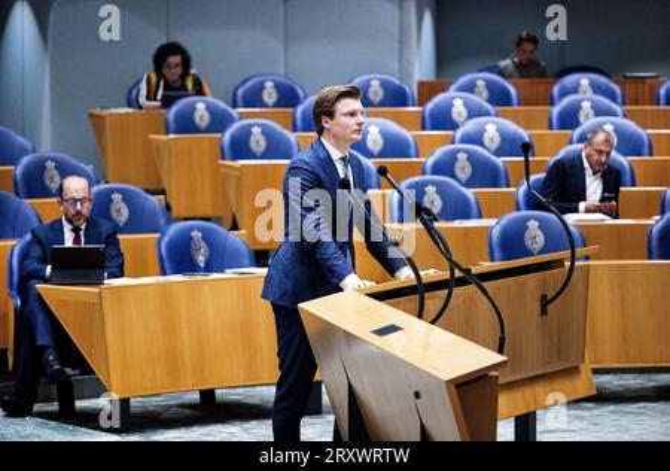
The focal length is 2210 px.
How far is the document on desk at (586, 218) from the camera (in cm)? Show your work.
Endpoints: (565, 218), (609, 217)
Physical size ≈ 23.1 cm
Size in pixels = sqrt((609 - 565)^2 + (218 - 217)^2) = 44 px
Depth = focal length * physical size / size in pixels = 2210 * 23.1 / 44 = 1160.2 cm
